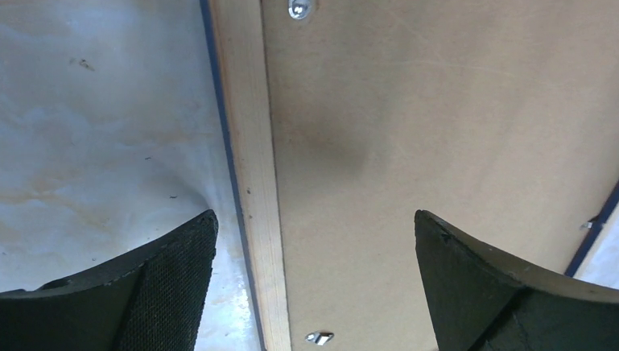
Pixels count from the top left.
Question: Which is further into the scene, the point at (125,48) or the point at (509,26)?
1) the point at (509,26)
2) the point at (125,48)
Answer: 1

Question: Tell me the distance from the viewpoint to the board at (452,101).
1) 166 mm
2) 343 mm
3) 80 mm
4) 711 mm
Answer: 1

Question: Quick one: depth of the point at (284,177)?
1) 102 mm
2) 230 mm
3) 153 mm
4) 344 mm
Answer: 3

Question: The point at (315,135) — depth?
1) 77 mm
2) 147 mm
Answer: 2

Question: camera to the point at (564,67) distance pls
1) 186 mm
2) 66 mm
3) 39 mm
4) 111 mm
Answer: 1

